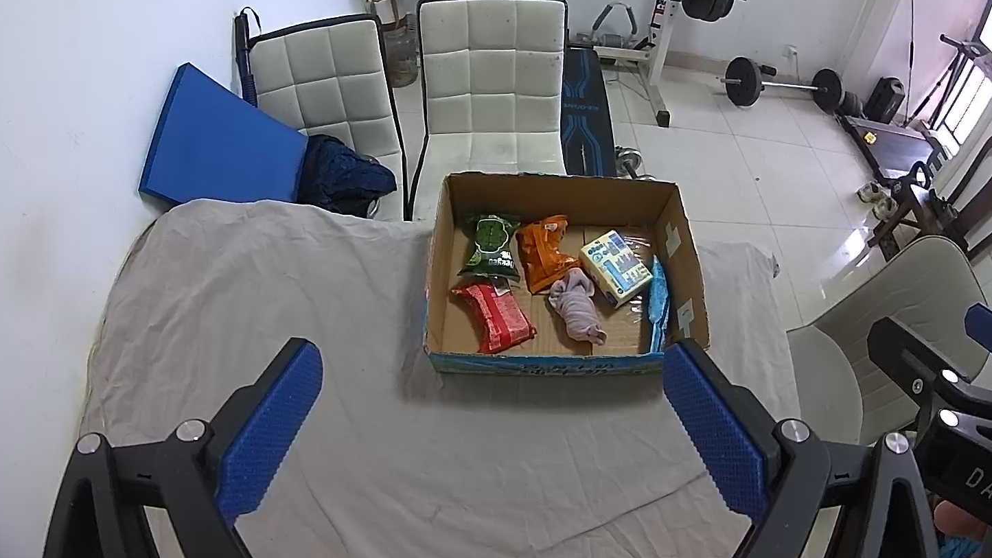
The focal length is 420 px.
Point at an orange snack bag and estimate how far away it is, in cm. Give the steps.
Location: (538, 239)
Opposite edges: (537, 222), (555, 280)
Apparent size = √((555 - 537)² + (280 - 222)²) = 61 px
True size ≈ 8.7 cm
Distance from the camera = focal length · true size / apparent size = 420 · 8.7 / 61 = 59.9 cm
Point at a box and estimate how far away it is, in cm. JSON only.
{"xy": [644, 211], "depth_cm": 61.7}
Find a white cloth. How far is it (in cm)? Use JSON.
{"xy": [431, 506], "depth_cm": 41.6}
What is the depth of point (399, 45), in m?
2.022
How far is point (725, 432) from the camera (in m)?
0.076
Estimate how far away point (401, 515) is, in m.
0.407
